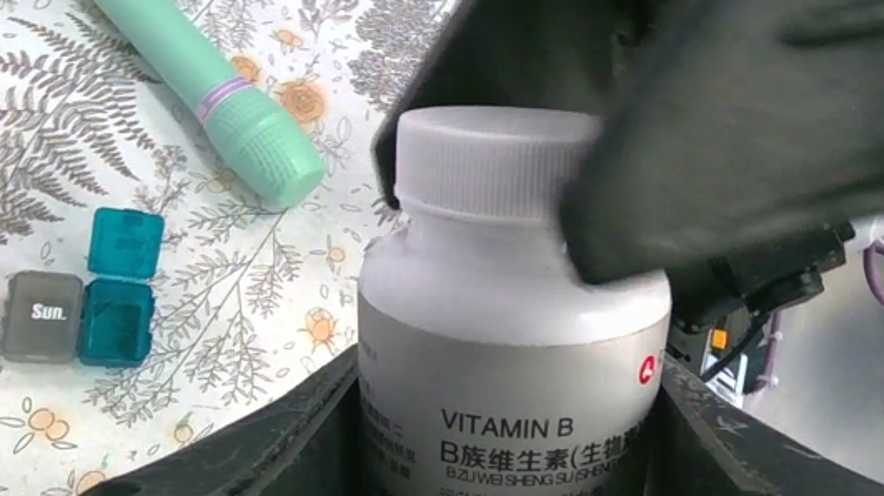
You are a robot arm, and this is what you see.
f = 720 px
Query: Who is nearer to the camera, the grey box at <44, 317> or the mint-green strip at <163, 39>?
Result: the grey box
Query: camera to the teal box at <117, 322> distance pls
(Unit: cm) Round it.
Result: 33 centimetres
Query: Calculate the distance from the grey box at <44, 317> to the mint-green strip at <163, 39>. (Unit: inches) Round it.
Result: 7 inches
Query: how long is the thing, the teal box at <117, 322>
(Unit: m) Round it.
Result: 0.07 metres
